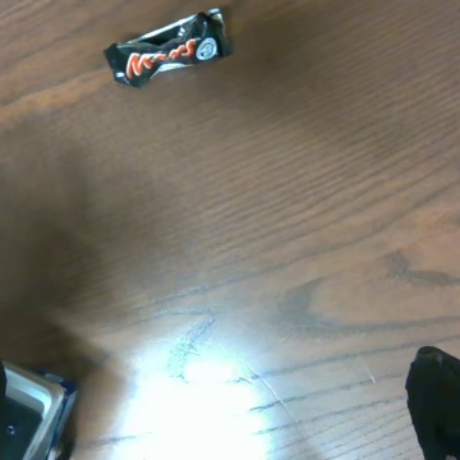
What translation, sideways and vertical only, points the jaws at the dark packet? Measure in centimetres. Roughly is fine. 1 centimeter left; 7 centimeters up.
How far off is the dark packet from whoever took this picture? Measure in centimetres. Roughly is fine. 27 centimeters.
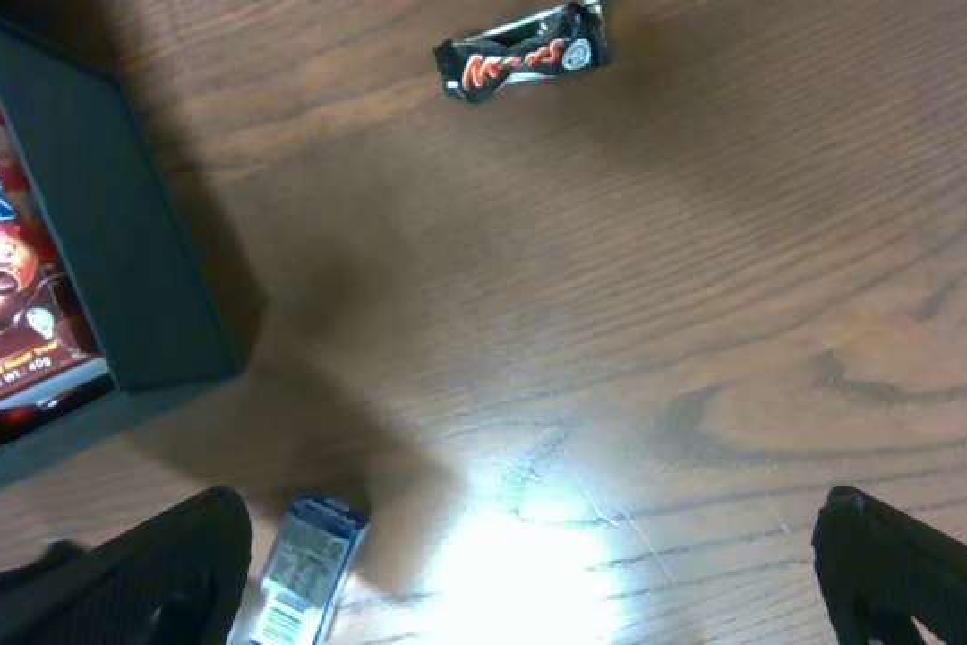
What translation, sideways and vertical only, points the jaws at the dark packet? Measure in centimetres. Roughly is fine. 1 centimeter right; 8 centimeters up.
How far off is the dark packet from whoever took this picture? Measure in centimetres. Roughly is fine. 27 centimeters.
